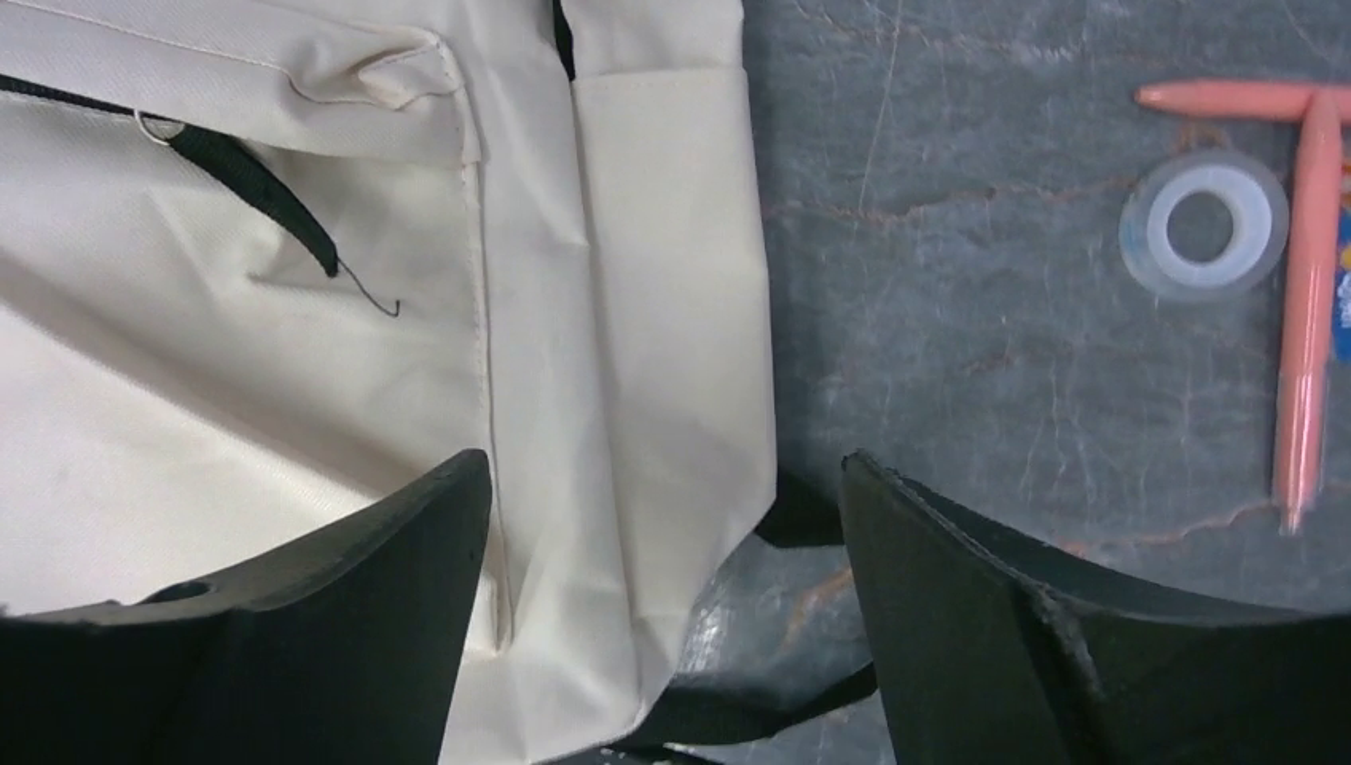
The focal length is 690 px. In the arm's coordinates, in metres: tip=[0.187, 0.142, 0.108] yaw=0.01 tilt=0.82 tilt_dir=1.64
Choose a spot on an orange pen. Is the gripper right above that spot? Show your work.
Orange pen: at (1288, 102)
Where the gripper would land: (679, 427)
Offset right in the picture ≈ 0.194 m
Offset up in the picture ≈ 0.102 m
Picture right, in the arm's axes = (cos(yaw), sin(yaw)) = (cos(0.01), sin(0.01)) = (1.000, 0.010)
Picture up, in the arm's axes = (-sin(yaw), cos(yaw)) = (-0.010, 1.000)
Move = offset right × picture right + offset up × picture up = 0.194 × (1.000, 0.010) + 0.102 × (-0.010, 1.000) = (0.193, 0.104) m
Target = tip + move = (0.187, 0.142) + (0.193, 0.104) = (0.380, 0.246) m
Distance to move = √(0.193² + 0.104²) = 0.219 m
Lined up (within 0.02 m)? 0.219 ≥ 0.02, so no
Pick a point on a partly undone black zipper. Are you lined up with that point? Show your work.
Partly undone black zipper: at (204, 147)
Where the gripper would land: (679, 427)
Offset right in the picture ≈ -0.109 m
Offset up in the picture ≈ 0.071 m
Picture right, in the arm's axes = (cos(yaw), sin(yaw)) = (cos(0.01), sin(0.01)) = (1.000, 0.010)
Picture up, in the arm's axes = (-sin(yaw), cos(yaw)) = (-0.010, 1.000)
Move = offset right × picture right + offset up × picture up = -0.109 × (1.000, 0.010) + 0.071 × (-0.010, 1.000) = (-0.110, 0.070) m
Target = tip + move = (0.187, 0.142) + (-0.110, 0.070) = (0.077, 0.212) m
Distance to move = √((-0.110)² + 0.070²) = 0.130 m
Lined up (within 0.02 m)? 0.130 ≥ 0.02, so no
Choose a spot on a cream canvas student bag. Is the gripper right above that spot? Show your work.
Cream canvas student bag: at (381, 251)
Where the gripper would land: (679, 427)
Offset right in the picture ≈ -0.081 m
Offset up in the picture ≈ 0.051 m
Picture right, in the arm's axes = (cos(yaw), sin(yaw)) = (cos(0.01), sin(0.01)) = (1.000, 0.010)
Picture up, in the arm's axes = (-sin(yaw), cos(yaw)) = (-0.010, 1.000)
Move = offset right × picture right + offset up × picture up = -0.081 × (1.000, 0.010) + 0.051 × (-0.010, 1.000) = (-0.082, 0.050) m
Target = tip + move = (0.187, 0.142) + (-0.082, 0.050) = (0.105, 0.192) m
Distance to move = √((-0.082)² + 0.050²) = 0.096 m
Lined up (within 0.02 m)? 0.096 ≥ 0.02, so no
